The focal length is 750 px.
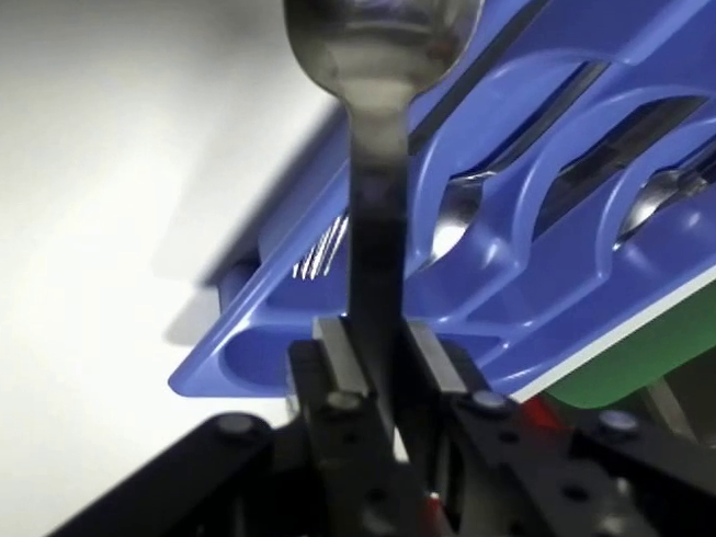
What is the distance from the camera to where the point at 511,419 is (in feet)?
0.419

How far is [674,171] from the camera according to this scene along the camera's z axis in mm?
453

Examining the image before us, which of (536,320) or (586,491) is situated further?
(536,320)

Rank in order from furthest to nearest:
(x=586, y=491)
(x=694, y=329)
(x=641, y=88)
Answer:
1. (x=694, y=329)
2. (x=641, y=88)
3. (x=586, y=491)

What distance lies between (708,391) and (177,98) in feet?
5.404

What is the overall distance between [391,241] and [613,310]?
381 millimetres

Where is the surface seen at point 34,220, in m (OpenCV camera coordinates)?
(-0.147, -0.022, 0.323)

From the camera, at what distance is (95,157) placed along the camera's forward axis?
0.995ft

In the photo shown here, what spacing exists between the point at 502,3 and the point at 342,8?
0.109 metres

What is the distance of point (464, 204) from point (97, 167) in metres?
0.189

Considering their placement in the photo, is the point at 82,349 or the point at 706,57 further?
the point at 82,349

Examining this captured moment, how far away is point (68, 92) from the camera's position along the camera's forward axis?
27.1 centimetres

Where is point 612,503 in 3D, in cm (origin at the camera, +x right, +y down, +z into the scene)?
(3.1, 2.9, 9.9)

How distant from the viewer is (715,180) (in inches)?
17.92

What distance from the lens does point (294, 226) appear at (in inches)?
13.17

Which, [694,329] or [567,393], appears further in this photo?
[567,393]

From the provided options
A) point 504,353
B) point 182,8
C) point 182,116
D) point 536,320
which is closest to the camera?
point 182,8

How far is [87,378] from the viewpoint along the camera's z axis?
1.518 feet

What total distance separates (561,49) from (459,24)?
0.529 feet

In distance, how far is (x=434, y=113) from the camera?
33.1 cm

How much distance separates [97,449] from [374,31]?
50.4 cm

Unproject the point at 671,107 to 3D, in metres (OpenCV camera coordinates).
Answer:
(0.146, -0.076, 0.389)

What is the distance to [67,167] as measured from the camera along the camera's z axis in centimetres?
30.3
